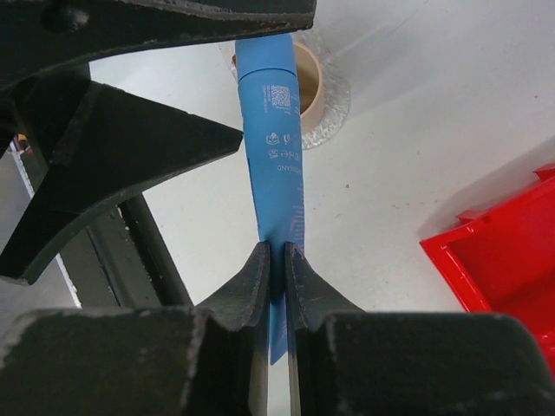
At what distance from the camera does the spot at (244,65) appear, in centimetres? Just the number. 15.4
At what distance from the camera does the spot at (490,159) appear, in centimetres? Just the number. 36.8
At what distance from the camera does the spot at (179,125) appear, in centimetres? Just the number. 17.8
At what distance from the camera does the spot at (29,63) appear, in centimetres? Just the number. 7.2
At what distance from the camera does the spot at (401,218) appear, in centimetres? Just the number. 38.9
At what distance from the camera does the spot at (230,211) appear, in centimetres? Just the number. 43.5
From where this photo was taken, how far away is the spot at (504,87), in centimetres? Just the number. 36.3
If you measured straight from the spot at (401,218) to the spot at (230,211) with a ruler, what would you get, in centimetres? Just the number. 20.9
